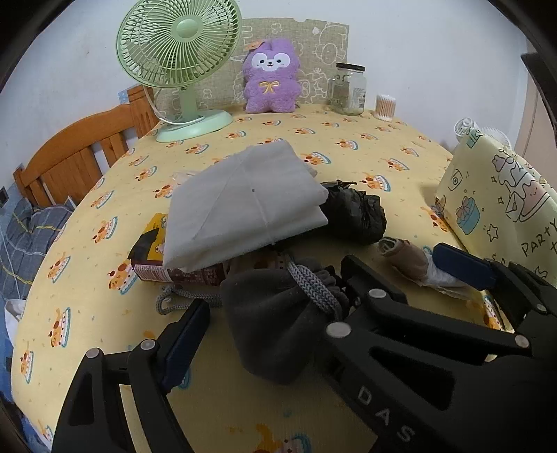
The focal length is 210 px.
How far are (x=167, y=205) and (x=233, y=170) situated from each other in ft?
0.386

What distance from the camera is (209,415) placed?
7.8 centimetres

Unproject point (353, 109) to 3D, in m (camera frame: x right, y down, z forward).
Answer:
(0.184, -0.337, 0.442)

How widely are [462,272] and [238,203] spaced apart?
146 mm

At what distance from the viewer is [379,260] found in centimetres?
14.5

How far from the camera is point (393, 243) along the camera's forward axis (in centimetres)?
12.4

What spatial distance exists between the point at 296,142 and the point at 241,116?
0.231 meters

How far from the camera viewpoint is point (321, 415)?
79 mm

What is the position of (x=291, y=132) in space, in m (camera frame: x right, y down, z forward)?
(0.017, -0.188, 0.330)

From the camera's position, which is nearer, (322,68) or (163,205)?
(163,205)

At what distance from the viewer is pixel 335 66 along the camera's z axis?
0.441 metres

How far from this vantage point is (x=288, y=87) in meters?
0.404

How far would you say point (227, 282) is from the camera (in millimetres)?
97

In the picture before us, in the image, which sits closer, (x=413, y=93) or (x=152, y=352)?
(x=152, y=352)

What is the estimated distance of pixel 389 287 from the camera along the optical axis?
0.256 feet

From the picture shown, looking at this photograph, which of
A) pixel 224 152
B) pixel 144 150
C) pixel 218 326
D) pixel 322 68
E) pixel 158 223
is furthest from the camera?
pixel 322 68

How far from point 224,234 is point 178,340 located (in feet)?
0.174

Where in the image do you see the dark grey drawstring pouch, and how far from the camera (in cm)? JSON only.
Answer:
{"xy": [275, 331], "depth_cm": 8.6}
